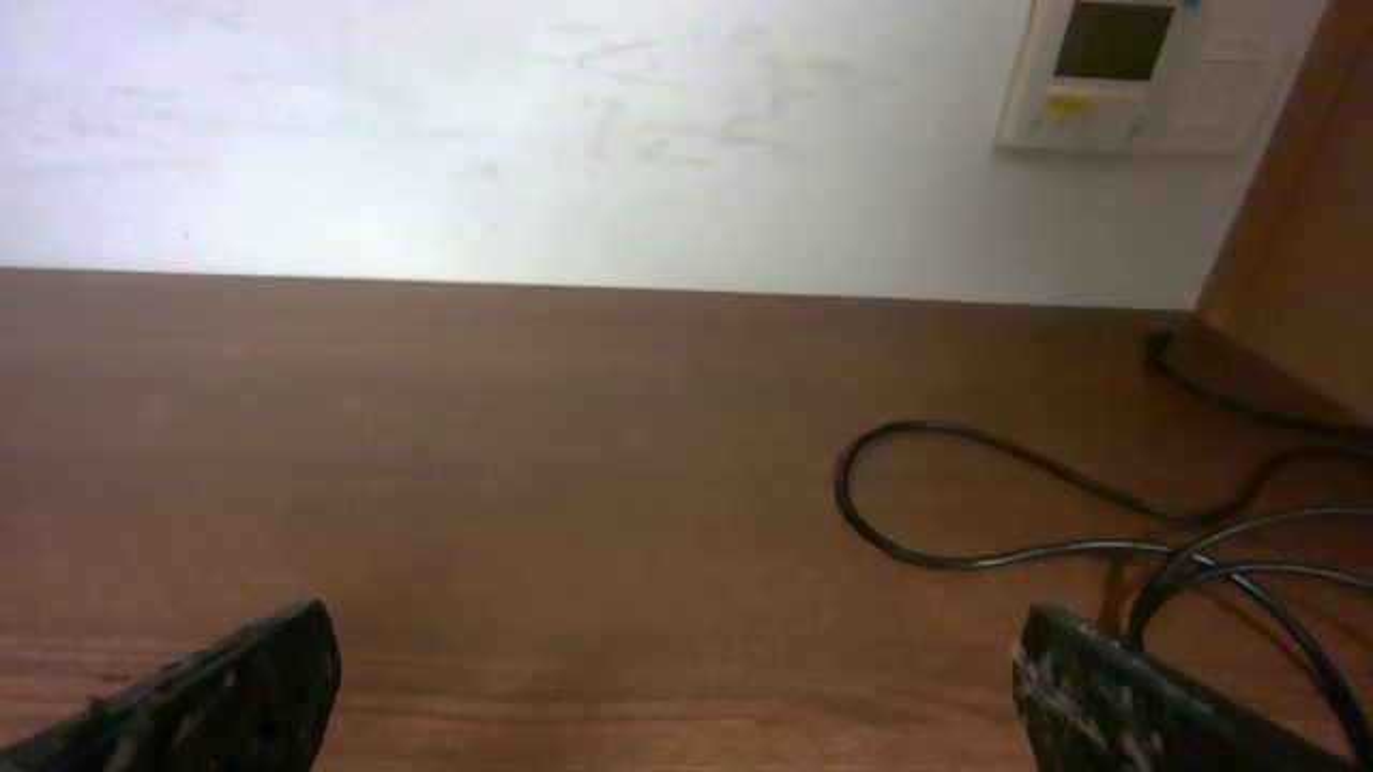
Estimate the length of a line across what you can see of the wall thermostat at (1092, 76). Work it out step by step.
Physical span ≈ 14.4 cm
Edges: (1015, 76), (1191, 76)
Span in the image = 1191 − 1015 = 176 px
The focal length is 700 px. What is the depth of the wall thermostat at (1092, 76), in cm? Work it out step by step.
Depth = focal length × physical span ÷ span in the image = 700 × 14.4 ÷ 176 = 57.3 cm
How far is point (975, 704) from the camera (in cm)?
27.8
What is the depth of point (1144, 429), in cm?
46.7
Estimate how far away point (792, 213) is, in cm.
59.8
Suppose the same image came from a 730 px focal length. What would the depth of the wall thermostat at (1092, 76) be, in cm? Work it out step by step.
Depth = focal length × physical span ÷ span in the image = 730 × 14.4 ÷ 176 = 59.7 cm
